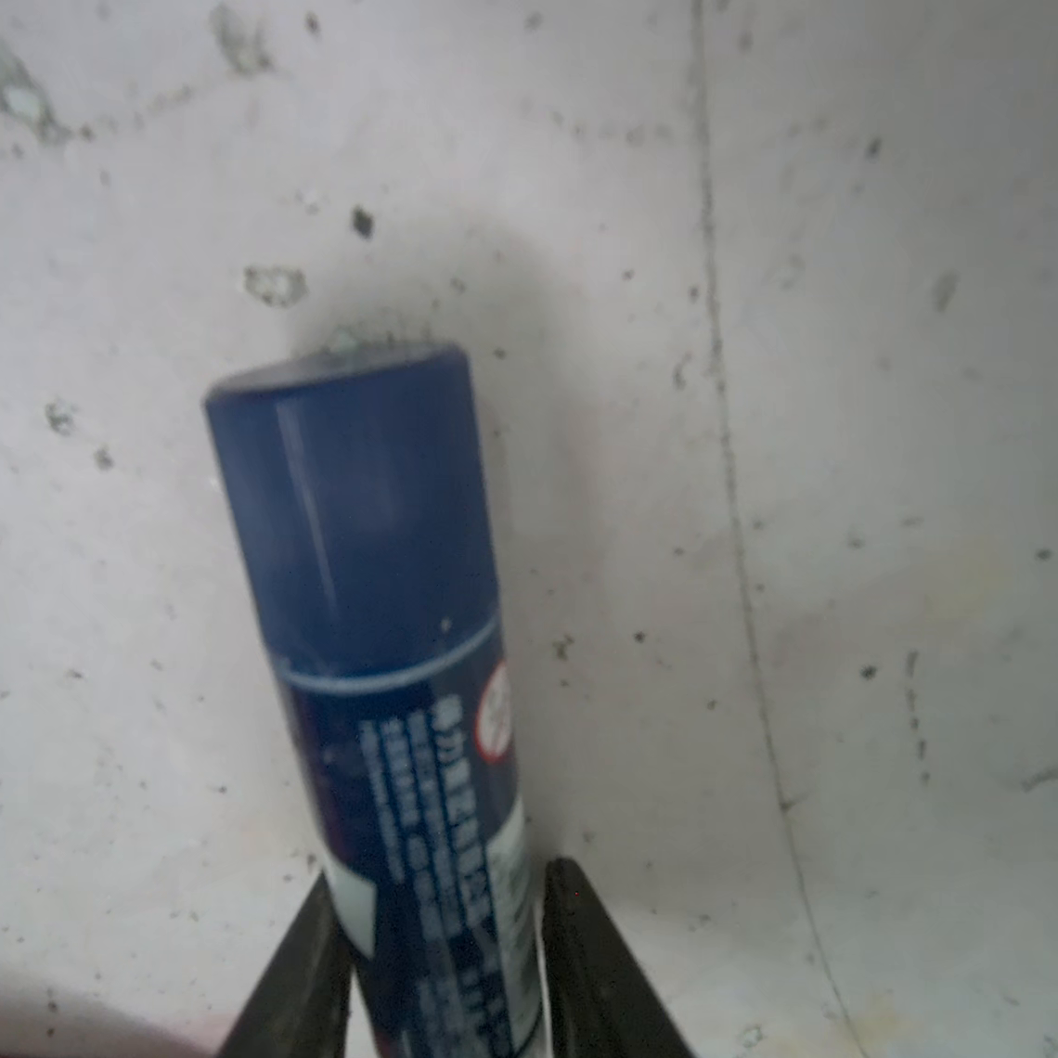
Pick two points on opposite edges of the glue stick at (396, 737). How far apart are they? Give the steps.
Actual span ≈ 2.3 cm
Edge pixels: (296, 752), (511, 720)
Apparent span = √((511 - 296)² + (752 - 720)²) = 217 px
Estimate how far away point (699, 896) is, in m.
0.099
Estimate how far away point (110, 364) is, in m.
0.073
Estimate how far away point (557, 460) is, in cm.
7.5
